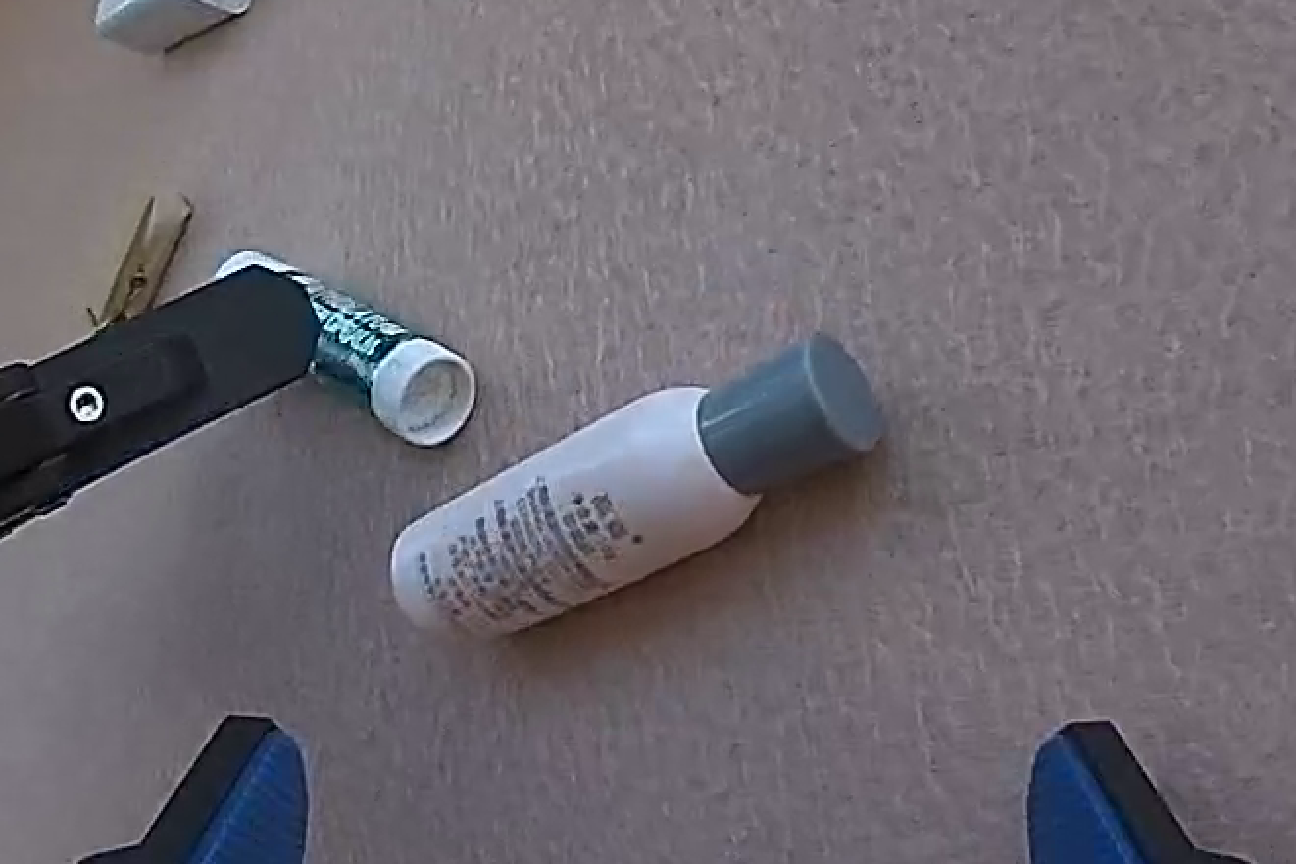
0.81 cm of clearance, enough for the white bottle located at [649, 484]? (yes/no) no
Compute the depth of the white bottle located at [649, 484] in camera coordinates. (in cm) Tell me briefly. The depth is 14.6 cm.
